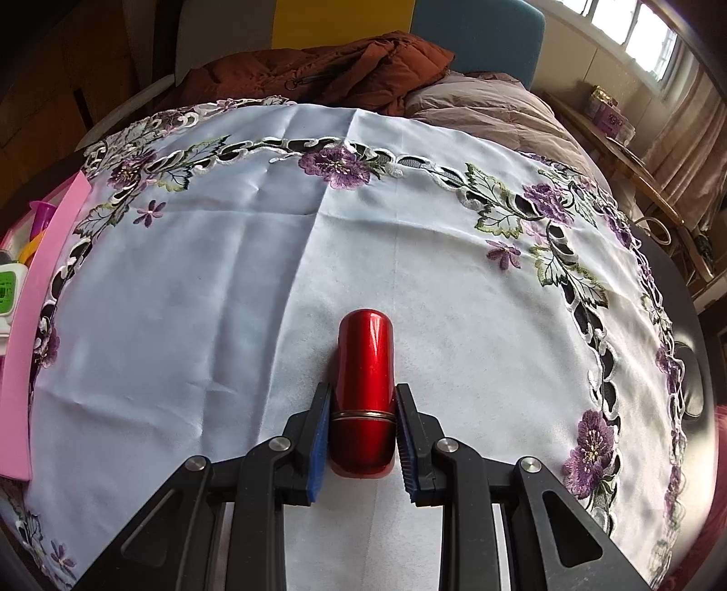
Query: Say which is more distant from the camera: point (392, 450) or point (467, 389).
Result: Point (467, 389)
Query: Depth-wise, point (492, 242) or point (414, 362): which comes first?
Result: Point (414, 362)
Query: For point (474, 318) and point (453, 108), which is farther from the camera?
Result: Point (453, 108)
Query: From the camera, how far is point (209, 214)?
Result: 0.163 m
